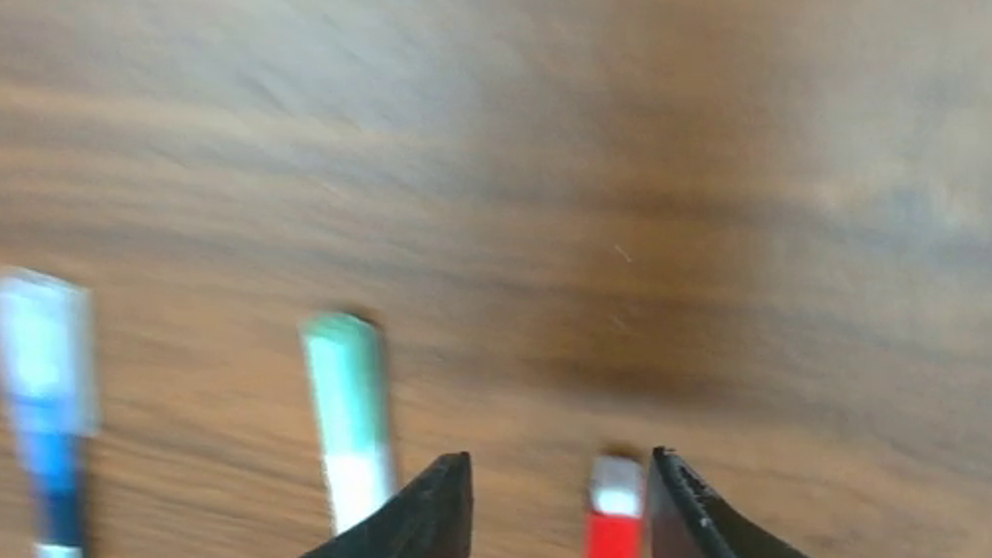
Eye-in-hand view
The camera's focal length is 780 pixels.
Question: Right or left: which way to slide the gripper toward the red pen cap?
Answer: right

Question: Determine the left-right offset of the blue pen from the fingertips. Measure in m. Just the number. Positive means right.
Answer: -0.116

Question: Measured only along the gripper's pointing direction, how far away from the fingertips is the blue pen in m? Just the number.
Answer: 0.038

